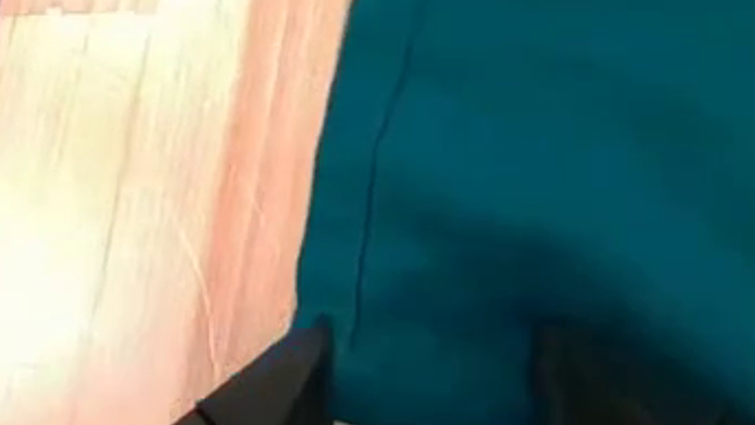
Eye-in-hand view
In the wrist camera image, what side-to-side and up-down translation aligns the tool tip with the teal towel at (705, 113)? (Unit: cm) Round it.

Right by 4 cm / up by 4 cm

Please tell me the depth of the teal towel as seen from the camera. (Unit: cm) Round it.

10 cm

